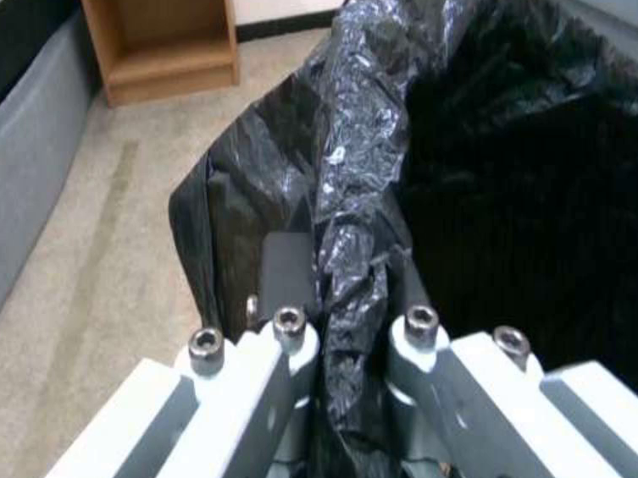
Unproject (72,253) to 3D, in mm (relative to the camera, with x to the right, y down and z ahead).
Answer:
(-484, 21, 775)

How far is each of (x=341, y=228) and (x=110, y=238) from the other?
32.28 inches

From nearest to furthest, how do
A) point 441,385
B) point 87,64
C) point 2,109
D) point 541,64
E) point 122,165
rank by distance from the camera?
1. point 441,385
2. point 541,64
3. point 2,109
4. point 122,165
5. point 87,64

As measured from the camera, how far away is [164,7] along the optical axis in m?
1.378

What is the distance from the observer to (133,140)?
3.497 ft

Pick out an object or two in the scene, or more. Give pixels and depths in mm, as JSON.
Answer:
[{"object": "trash bin", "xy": [528, 174], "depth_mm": 202}]

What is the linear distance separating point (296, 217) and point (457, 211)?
105mm

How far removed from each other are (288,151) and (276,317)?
6.8 centimetres

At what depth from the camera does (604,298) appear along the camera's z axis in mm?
224

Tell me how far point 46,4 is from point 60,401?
0.874 m

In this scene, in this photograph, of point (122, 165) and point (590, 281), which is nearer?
point (590, 281)

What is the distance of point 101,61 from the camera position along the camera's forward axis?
3.694 ft

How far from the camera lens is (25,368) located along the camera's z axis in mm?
606

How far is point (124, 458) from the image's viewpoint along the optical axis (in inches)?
2.54

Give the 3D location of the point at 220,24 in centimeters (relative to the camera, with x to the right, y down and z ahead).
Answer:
(-34.8, -56.8, 141.9)

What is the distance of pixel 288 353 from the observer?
0.292 feet

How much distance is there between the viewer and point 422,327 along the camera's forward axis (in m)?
0.088

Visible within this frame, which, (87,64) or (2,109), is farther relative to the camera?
(87,64)
